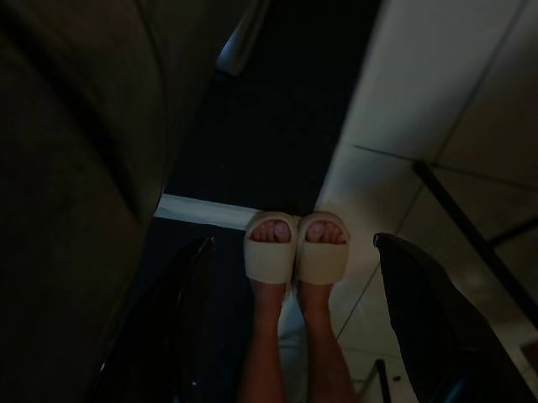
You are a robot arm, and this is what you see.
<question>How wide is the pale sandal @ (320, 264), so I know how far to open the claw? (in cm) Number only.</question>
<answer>9.5</answer>
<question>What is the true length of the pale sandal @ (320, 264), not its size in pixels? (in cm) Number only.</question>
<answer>13.4</answer>
